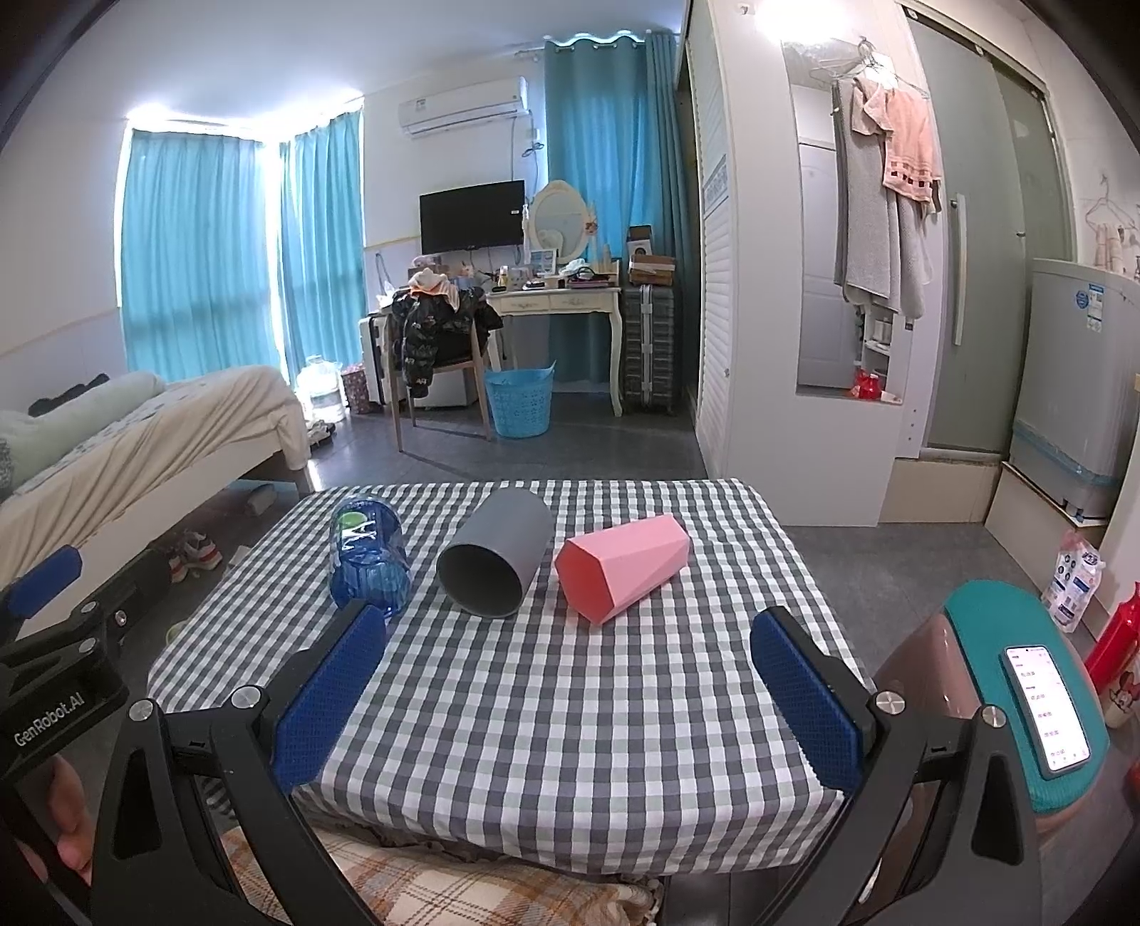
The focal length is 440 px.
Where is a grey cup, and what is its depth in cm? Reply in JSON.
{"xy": [484, 590], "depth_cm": 34.7}
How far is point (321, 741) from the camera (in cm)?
6.6
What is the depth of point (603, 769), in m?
0.207
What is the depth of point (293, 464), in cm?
154.8
